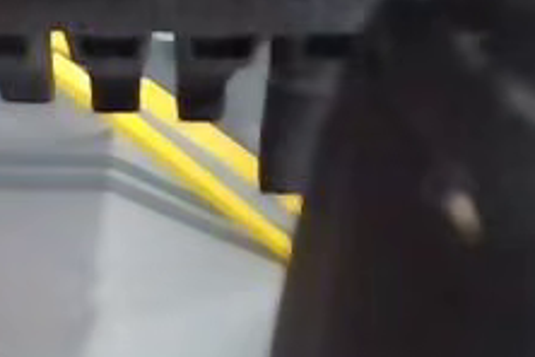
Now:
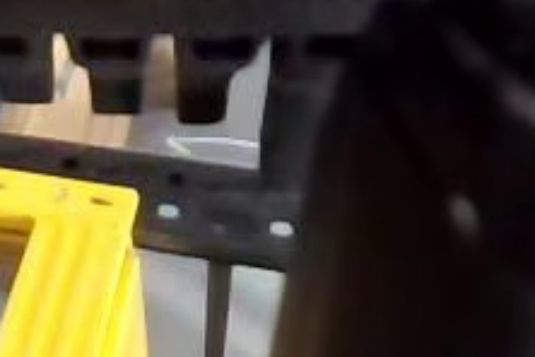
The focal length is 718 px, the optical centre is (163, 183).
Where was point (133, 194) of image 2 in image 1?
out of view
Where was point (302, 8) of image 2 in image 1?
on the gripper
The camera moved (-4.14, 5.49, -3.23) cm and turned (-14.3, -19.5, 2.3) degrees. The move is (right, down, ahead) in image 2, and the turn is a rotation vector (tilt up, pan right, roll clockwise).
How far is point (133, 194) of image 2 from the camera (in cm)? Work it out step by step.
Match in image 1: out of view, so can't triangulate
Estimated depth: about 36.1 cm
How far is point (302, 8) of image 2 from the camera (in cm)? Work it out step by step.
Match in image 1: it moves with the camera, so can't triangulate
Estimated depth: about 6.1 cm
